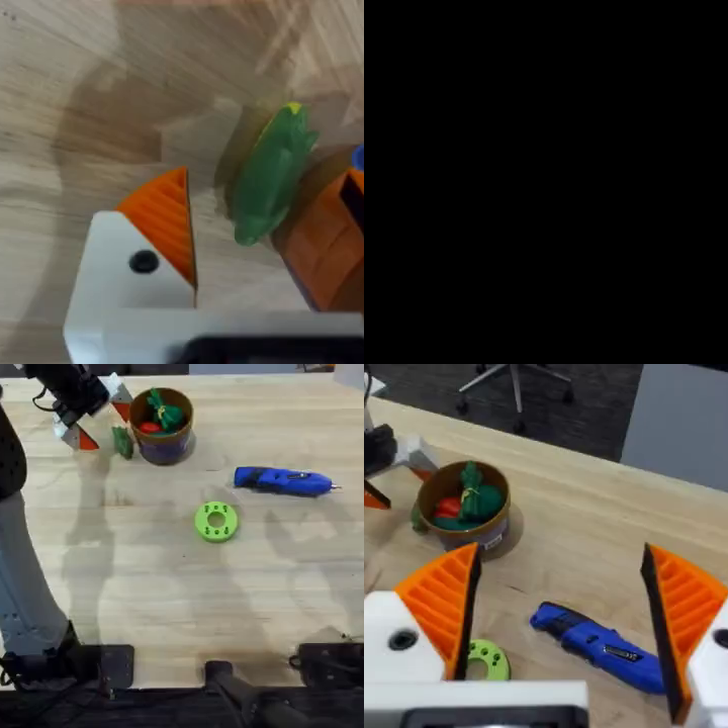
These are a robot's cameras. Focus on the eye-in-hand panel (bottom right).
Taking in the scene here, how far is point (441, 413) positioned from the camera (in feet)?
6.66

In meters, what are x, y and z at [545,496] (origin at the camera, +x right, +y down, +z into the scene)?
(-0.001, -0.093, 0.683)

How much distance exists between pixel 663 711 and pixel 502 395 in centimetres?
196.9

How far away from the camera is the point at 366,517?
0.66 meters

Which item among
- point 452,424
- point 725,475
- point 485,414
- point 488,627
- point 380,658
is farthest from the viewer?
point 485,414

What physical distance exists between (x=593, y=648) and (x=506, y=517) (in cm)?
23.9

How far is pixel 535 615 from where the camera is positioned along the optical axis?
20.83 inches

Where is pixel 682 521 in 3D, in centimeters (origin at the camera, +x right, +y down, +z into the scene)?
(24.1, -4.4, 64.9)

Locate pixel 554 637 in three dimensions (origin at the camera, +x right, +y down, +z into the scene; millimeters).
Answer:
(12, 130, 529)

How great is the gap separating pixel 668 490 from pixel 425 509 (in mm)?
432

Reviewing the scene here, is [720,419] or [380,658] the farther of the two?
[720,419]

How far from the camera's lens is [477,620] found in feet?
1.84

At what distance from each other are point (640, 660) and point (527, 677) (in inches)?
6.18

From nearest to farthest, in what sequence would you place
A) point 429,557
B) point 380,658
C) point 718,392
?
point 380,658
point 429,557
point 718,392

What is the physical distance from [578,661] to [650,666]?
0.339ft

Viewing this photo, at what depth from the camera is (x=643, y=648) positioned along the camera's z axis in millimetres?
534

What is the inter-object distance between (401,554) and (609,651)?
1.221 feet

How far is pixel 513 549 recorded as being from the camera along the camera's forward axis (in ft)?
2.05

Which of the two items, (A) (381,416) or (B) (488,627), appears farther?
(A) (381,416)

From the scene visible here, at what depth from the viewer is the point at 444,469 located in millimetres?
572

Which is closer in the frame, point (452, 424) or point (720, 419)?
point (452, 424)

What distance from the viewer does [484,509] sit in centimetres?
56.4

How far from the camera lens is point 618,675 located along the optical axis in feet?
1.62
